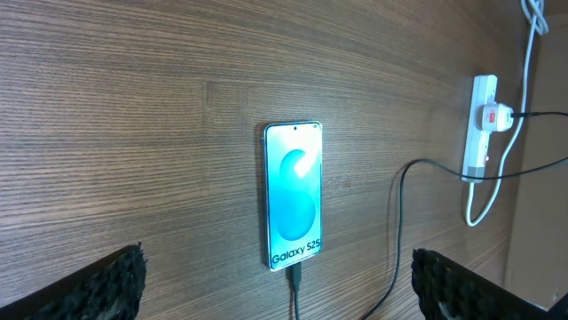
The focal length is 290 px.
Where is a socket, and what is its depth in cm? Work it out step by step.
Position in the image: (476, 158)
Edges: (474, 175), (486, 74)
Apparent size = sqrt((486 - 474)^2 + (175 - 74)^2) = 102 px
Actual size: about 18.8 cm
Depth = focal length * actual size / apparent size = 290 * 18.8 / 102 = 53.5 cm
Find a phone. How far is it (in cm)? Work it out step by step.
Position in the image: (293, 139)
Edges: (292, 123), (292, 263)
Apparent size = 263 - 123 = 140 px
Actual size: about 14.4 cm
Depth = focal length * actual size / apparent size = 290 * 14.4 / 140 = 29.8 cm
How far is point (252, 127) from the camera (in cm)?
25.9
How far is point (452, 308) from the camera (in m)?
0.079
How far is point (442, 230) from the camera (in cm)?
53.3
